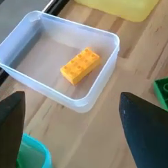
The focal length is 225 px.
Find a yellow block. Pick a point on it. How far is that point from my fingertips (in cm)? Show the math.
Where the fingertips would meet: at (76, 103), depth ≈ 11.0 cm
Yellow block: at (80, 66), depth ≈ 37.8 cm
Forward = object depth − fingertip depth = 37.8 − 11.0 = 26.8 cm
Right of the fingertips ≈ 3.1 cm
Down from the fingertips ≈ -1.6 cm
Distance = √(forward² + right² + down²) = √(26.8² + 3.1² + (-1.6)²) = 27.0 cm
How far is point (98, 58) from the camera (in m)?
0.384
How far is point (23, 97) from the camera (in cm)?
10.0
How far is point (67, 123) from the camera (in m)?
0.352
